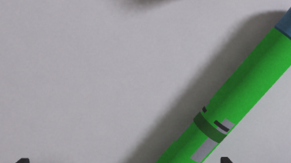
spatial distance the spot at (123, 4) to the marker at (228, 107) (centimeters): 6.4
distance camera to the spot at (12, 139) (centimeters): 18.8
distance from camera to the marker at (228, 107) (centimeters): 16.5
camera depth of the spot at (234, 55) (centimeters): 17.5
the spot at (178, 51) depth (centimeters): 17.4
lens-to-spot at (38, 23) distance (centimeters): 17.2
